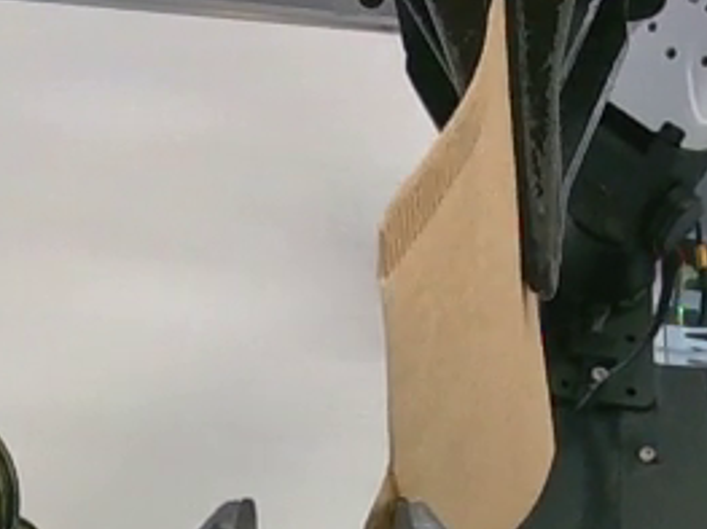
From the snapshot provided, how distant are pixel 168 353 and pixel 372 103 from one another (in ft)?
0.863

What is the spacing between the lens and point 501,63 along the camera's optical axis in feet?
0.629

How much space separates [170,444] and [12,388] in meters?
0.107

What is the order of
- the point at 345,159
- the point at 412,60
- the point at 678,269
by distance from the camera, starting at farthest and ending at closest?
the point at 345,159, the point at 678,269, the point at 412,60

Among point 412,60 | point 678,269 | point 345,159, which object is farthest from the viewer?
point 345,159

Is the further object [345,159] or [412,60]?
[345,159]

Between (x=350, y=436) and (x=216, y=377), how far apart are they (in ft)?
0.301

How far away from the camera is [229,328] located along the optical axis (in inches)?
26.11

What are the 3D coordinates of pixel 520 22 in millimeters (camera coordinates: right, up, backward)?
(30, 44, -199)

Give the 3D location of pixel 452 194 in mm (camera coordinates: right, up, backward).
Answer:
(16, 11, -178)

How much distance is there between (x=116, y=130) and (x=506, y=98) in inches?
24.34

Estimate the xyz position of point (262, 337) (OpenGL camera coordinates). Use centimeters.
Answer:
(-5.8, -4.6, -66.1)

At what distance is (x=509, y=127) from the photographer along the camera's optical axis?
7.56 inches

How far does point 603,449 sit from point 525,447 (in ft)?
1.398

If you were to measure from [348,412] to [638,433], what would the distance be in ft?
0.567

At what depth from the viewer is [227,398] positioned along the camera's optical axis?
630 millimetres

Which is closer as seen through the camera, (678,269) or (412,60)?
(412,60)

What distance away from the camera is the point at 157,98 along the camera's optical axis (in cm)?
79.8

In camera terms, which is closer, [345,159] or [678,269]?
[678,269]

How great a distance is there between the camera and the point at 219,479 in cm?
59.4

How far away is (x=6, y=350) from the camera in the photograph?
64.7 cm

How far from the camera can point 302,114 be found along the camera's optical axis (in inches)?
31.18

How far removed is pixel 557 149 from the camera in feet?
0.681
